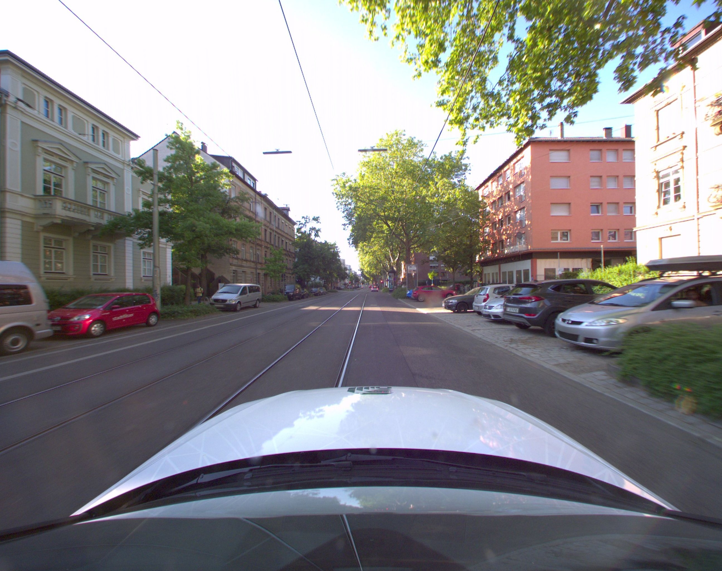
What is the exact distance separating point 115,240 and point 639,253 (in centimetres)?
3304

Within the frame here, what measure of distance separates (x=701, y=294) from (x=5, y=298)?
53.6 ft

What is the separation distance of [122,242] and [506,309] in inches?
874

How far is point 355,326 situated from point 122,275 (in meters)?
16.8

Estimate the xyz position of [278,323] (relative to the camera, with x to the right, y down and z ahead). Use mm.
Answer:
(-3713, 1642, 11428)

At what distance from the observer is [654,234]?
53.5 ft

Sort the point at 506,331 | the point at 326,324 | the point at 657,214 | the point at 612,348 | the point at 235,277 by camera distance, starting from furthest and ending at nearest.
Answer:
the point at 235,277, the point at 657,214, the point at 326,324, the point at 506,331, the point at 612,348

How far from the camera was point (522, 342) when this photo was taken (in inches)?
282

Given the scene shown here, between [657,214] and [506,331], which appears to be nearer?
[506,331]

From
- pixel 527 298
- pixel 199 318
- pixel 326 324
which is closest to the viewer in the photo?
pixel 527 298

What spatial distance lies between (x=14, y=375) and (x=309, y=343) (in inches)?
214

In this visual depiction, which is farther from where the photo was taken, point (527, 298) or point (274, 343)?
point (527, 298)

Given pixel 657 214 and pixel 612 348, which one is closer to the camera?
pixel 612 348

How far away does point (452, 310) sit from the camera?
15.1 metres

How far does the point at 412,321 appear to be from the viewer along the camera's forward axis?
11.5 metres

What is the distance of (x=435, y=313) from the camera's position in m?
15.1

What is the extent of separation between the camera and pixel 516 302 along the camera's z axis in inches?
328

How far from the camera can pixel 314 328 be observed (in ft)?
32.4

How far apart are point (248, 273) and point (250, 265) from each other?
1.21 m

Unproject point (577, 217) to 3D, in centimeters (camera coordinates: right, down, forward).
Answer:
(2218, -689, 2841)

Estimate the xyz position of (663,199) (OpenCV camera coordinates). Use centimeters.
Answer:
(1865, -520, 1695)

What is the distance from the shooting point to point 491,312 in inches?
415

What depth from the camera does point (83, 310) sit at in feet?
30.5
